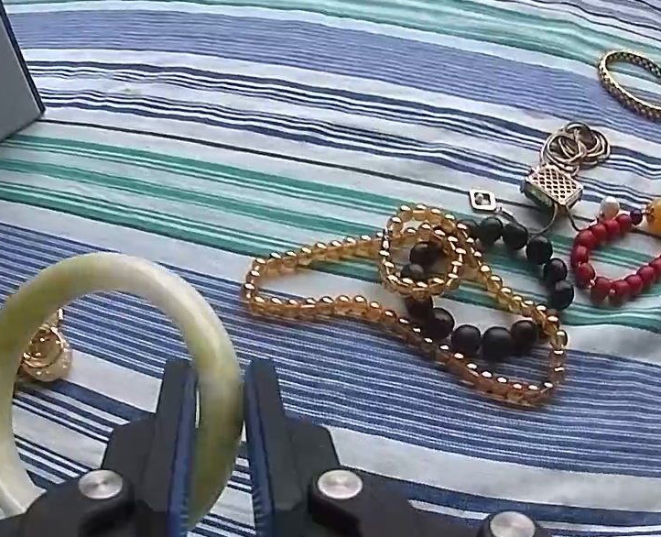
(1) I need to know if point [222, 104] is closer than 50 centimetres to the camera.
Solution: yes
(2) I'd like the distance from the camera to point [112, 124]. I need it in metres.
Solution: 0.292 metres
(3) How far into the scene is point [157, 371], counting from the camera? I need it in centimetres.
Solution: 21.6 centimetres
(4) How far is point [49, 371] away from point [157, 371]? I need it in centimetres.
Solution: 4.4 centimetres
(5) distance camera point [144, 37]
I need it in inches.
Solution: 13.4 inches
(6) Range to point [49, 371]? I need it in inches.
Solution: 8.0 inches
